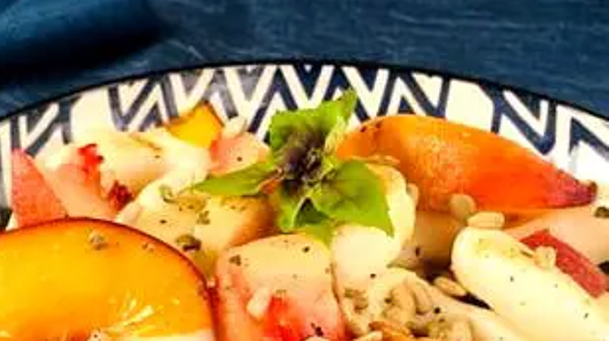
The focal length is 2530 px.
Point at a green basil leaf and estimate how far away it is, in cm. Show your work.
Pixel: (239, 180)
Endpoints: (196, 190), (276, 170)
Span in pixels = √((276 - 196)² + (190 - 170)²) = 82 px
True span ≈ 1.9 cm
Depth = focal length · true span / span in pixels = 2530 · 1.9 / 82 = 58.6 cm
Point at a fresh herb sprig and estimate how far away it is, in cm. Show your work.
Pixel: (310, 174)
Endpoints: (200, 182), (385, 196)
Span in pixels = √((385 - 200)² + (196 - 182)²) = 186 px
True span ≈ 4.1 cm
Depth = focal length · true span / span in pixels = 2530 · 4.1 / 186 = 55.8 cm
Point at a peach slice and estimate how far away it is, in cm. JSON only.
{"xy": [46, 298], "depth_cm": 55.0}
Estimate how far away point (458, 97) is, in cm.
66.5
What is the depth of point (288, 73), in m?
0.673
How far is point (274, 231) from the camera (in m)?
0.567
